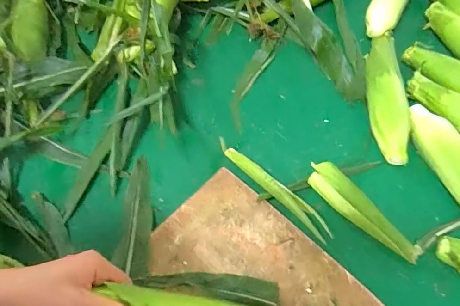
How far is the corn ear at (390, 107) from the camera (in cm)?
59.3
